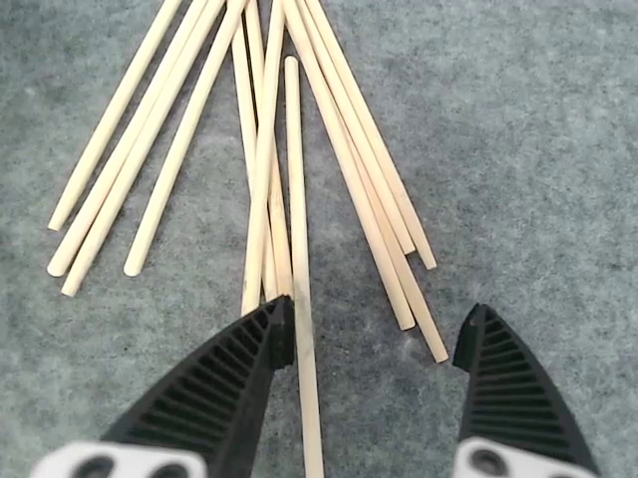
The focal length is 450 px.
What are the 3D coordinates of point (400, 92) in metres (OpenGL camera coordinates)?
(0.035, 0.060, -0.187)

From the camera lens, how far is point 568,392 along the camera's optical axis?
0.513ft

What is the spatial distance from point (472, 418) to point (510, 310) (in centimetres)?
8.3

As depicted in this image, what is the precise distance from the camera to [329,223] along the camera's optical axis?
17.0 centimetres

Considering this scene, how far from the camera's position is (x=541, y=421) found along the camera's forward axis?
88 mm

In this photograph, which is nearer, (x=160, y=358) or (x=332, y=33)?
(x=160, y=358)

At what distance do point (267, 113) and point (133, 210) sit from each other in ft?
0.21

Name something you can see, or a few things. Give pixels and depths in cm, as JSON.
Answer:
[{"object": "chopsticks", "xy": [263, 149], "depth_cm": 17.1}]

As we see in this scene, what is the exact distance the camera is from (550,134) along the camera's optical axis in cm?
18.4

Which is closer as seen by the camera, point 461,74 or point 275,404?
point 275,404

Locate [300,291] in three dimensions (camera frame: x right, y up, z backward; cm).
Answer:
(-0.5, -2.0, -16.1)

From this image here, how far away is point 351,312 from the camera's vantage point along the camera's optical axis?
0.16m

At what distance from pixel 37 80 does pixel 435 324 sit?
0.601ft

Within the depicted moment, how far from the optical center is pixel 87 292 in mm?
160

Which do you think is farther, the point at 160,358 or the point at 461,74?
the point at 461,74

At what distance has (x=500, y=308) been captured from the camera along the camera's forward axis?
0.16 meters

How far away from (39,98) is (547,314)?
21.2 cm

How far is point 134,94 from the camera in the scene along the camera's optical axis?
0.599 ft
